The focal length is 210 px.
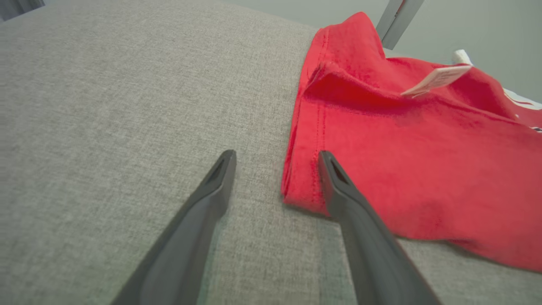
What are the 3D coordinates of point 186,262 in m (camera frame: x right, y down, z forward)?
(-0.025, 0.035, 0.060)

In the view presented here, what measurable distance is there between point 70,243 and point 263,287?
7.8 centimetres

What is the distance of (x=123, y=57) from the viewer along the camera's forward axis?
15.1 centimetres

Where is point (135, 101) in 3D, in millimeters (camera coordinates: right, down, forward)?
(-84, -27, 125)

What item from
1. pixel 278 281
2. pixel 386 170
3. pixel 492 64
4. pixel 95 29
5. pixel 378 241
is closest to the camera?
pixel 378 241

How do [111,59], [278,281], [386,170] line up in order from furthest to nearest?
[111,59] > [386,170] > [278,281]

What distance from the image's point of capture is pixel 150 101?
12.8 centimetres

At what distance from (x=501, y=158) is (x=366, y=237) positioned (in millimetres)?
157

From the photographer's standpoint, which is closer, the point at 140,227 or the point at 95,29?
the point at 140,227

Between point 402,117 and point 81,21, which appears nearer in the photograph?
point 402,117

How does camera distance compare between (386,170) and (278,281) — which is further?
(386,170)

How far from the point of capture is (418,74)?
7.47 inches

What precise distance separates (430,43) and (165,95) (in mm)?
673

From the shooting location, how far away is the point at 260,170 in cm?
11.2

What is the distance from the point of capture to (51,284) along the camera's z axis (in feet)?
0.223

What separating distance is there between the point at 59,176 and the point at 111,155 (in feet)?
0.075

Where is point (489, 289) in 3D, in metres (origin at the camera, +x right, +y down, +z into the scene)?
(0.111, 0.074, 0.096)

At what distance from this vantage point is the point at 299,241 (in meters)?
0.094

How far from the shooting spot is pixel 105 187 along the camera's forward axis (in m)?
0.092

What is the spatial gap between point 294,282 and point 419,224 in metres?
0.069

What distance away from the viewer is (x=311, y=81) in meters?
0.143

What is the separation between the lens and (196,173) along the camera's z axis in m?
0.104

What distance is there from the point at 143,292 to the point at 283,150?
9.0 centimetres
